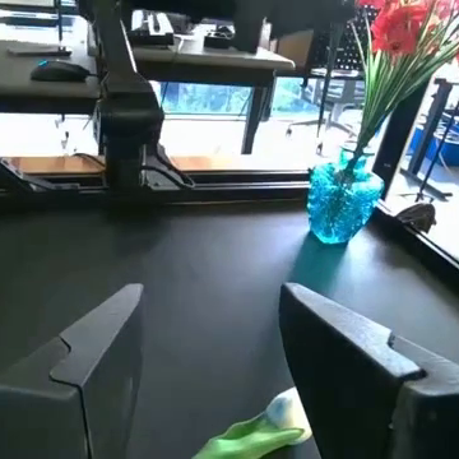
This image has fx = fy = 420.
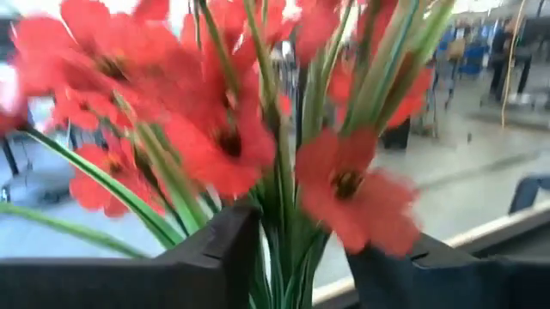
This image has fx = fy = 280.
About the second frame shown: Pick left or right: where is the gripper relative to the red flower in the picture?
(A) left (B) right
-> A
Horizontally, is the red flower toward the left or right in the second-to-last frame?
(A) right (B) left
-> A
